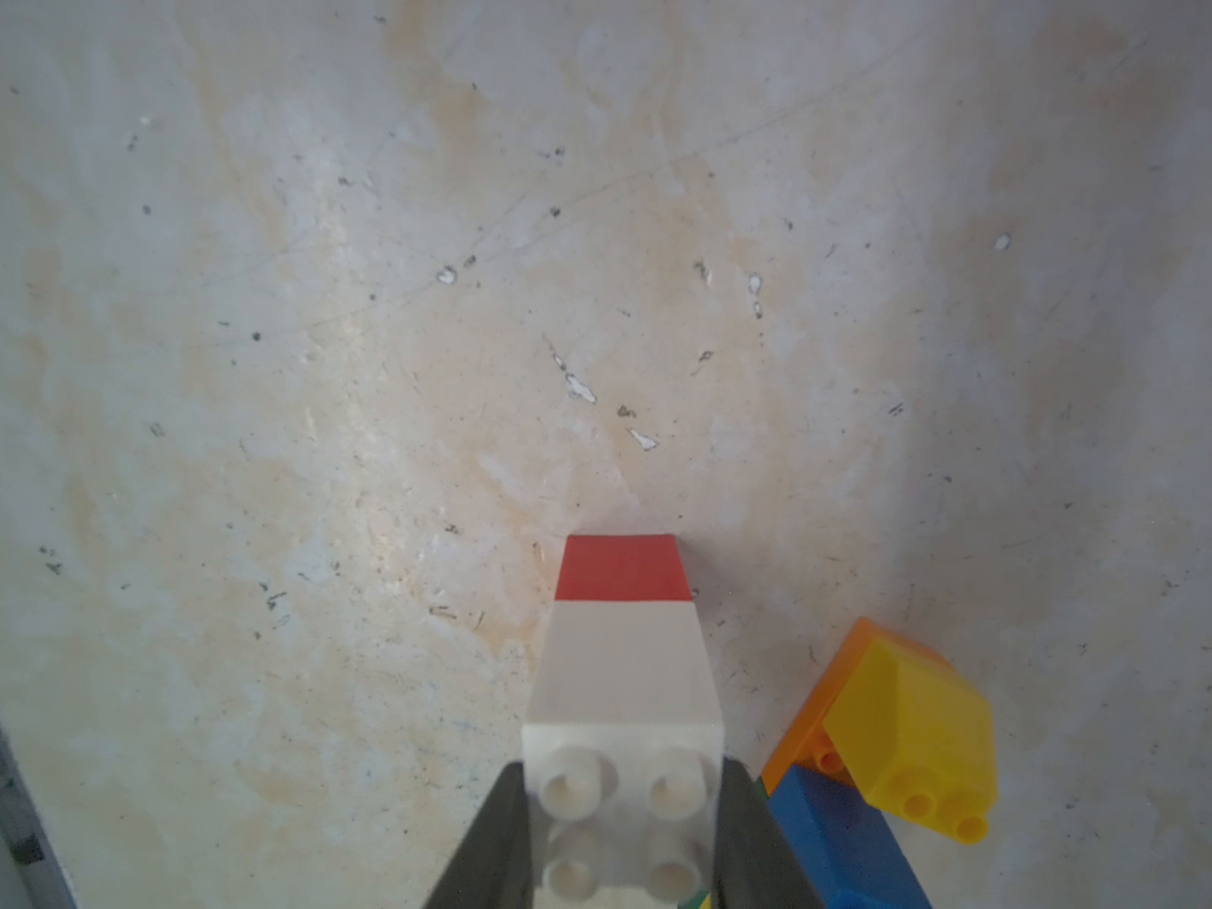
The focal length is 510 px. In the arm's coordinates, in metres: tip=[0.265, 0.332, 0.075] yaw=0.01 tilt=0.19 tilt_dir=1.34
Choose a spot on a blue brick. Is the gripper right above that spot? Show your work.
Blue brick: at (836, 831)
Spot straight below the gripper: (630, 765)
Offset right in the picture: about 0.059 m
Offset up in the picture: about -0.053 m
Picture right, in the arm's axes = (cos(yaw), sin(yaw)) = (cos(0.01), sin(0.01)) = (1.000, 0.010)
Picture up, in the arm's axes = (-sin(yaw), cos(yaw)) = (-0.010, 1.000)
Move = offset right * picture right + offset up * picture up = 0.059 * (1.000, 0.010) + (-0.053) * (-0.010, 1.000) = (0.060, -0.052) m
Goal = tip + move = (0.265, 0.332) + (0.060, -0.052) = (0.325, 0.280) m
Distance to move = sqrt(0.060^2 + (-0.052)^2) = 0.079 m
Lined up (within 0.02 m)? 0.079 >= 0.02, so no
